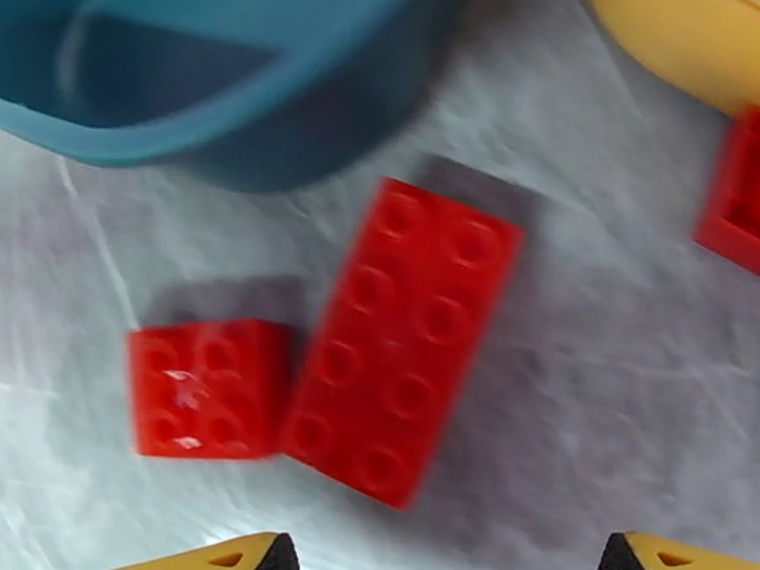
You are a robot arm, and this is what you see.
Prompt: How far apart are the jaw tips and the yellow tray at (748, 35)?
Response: 11.1 cm

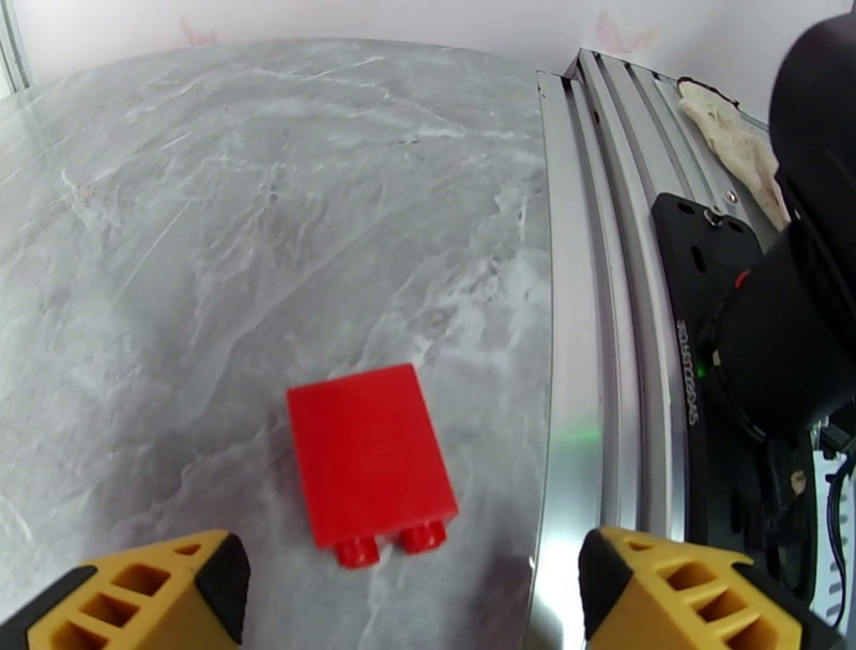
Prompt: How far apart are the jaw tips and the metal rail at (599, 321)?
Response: 12.2 cm

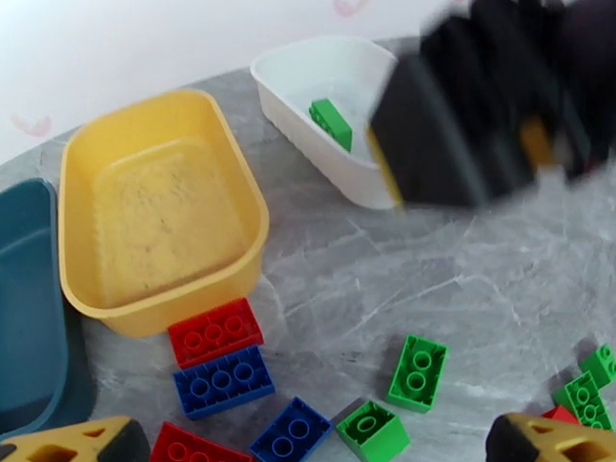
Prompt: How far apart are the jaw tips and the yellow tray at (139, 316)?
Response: 19.3 cm

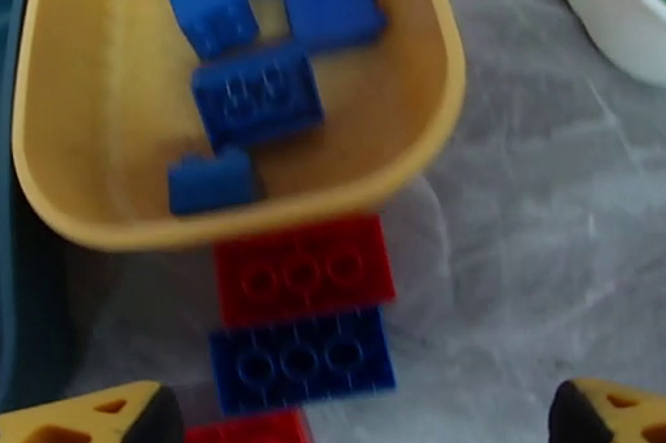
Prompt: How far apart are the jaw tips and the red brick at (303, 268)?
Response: 10.9 cm

